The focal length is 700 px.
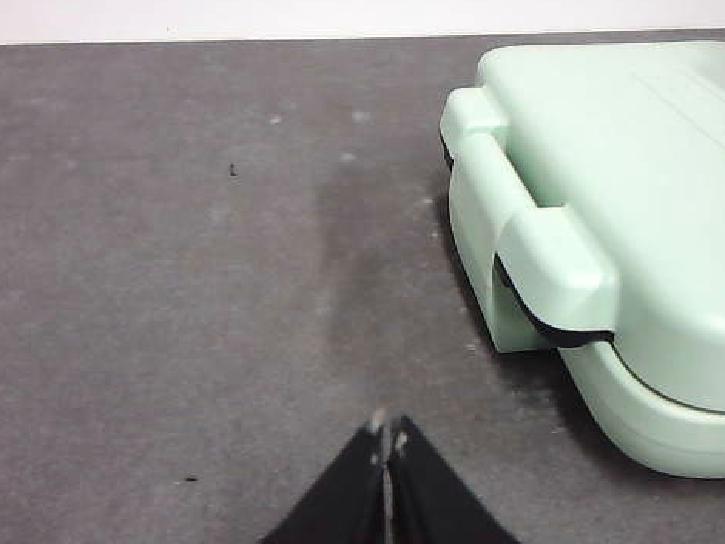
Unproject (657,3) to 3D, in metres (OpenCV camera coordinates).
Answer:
(0.301, -0.274, 0.707)

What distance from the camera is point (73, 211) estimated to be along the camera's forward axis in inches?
16.01

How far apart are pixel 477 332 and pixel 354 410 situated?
7.4 centimetres

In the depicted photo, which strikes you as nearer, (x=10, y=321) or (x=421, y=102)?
(x=10, y=321)

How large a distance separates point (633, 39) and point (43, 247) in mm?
572

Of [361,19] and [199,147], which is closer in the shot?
[199,147]

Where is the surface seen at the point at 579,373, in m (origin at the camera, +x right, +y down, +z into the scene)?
(0.078, 0.036, 0.248)

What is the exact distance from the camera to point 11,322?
1.067 feet

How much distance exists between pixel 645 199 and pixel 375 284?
14.5 cm

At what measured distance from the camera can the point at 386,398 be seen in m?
0.286

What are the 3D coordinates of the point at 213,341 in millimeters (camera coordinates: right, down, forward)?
(-66, 31, 315)

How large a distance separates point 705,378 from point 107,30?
0.618 meters

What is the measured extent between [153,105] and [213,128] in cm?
6.7

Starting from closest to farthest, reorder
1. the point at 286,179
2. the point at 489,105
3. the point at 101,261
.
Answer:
the point at 489,105 < the point at 101,261 < the point at 286,179

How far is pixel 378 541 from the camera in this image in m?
0.106

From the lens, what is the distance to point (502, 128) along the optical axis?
0.319 m

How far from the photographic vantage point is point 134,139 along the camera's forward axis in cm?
48.7

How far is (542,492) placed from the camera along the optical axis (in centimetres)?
24.8

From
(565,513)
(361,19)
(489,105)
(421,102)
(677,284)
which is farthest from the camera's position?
(361,19)

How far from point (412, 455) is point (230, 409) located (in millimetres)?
191

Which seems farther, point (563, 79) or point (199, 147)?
point (199, 147)

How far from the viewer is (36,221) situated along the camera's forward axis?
398 mm

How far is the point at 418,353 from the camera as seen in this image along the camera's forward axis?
0.308m
